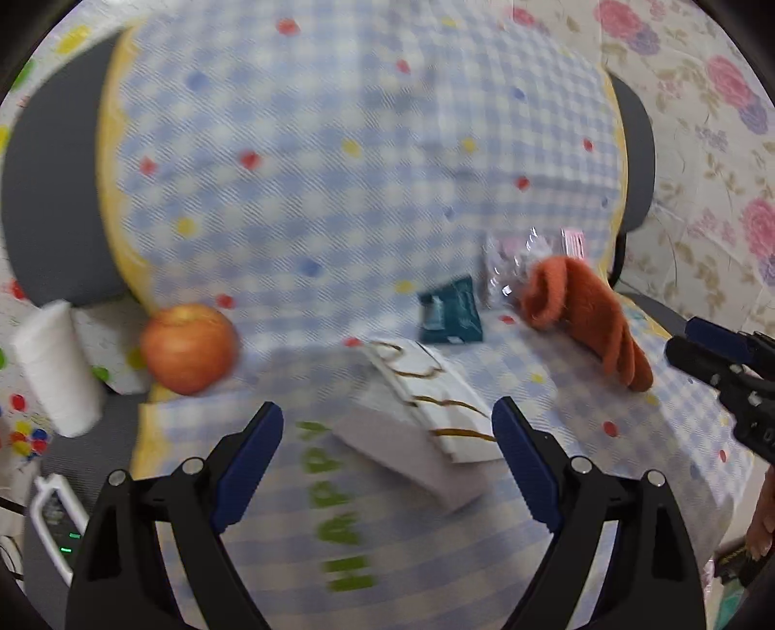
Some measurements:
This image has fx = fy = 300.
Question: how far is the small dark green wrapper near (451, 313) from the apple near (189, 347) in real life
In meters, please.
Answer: 0.218 m

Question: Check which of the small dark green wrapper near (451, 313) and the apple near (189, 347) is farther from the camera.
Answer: the small dark green wrapper

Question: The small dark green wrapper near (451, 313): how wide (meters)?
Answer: 0.052 m

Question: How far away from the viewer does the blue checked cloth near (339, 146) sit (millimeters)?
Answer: 180 mm

